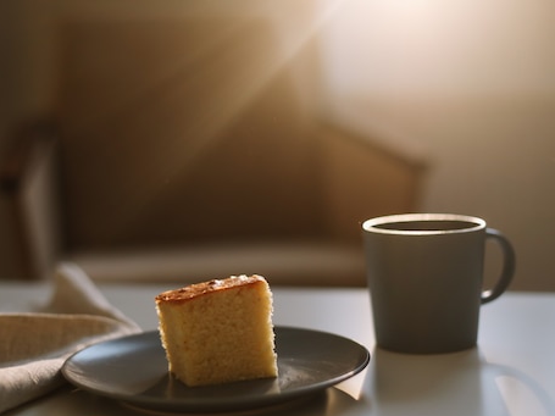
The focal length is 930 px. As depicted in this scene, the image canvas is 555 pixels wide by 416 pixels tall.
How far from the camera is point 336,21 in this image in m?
2.40

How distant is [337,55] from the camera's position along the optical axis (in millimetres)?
2406

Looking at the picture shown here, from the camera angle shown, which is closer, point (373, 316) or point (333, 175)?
point (373, 316)

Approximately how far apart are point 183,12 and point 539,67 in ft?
3.02

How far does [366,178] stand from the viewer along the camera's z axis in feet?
6.48

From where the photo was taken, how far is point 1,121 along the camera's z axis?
251cm

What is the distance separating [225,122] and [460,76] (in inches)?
23.3

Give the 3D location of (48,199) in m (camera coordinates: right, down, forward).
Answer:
(-0.48, -0.02, 1.93)

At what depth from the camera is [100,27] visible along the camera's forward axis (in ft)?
7.17

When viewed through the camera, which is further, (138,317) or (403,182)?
(403,182)

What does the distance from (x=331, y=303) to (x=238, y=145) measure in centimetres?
121

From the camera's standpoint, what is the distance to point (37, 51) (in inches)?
98.0

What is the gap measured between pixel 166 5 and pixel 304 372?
1.99 meters

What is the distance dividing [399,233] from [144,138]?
1503mm

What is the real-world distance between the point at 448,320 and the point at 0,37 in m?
2.04

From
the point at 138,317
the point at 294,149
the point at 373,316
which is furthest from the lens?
the point at 294,149

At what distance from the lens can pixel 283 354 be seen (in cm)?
68

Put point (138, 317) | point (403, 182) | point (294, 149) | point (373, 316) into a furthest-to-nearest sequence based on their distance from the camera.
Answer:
point (294, 149), point (403, 182), point (138, 317), point (373, 316)

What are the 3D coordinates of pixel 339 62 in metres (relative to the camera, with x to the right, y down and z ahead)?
(0.16, -0.37, 2.41)

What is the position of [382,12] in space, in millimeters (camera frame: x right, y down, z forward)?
(265, -494, 2364)

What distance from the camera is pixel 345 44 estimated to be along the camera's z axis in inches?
94.2

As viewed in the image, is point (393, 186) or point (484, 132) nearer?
point (393, 186)

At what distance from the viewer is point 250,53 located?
221 centimetres
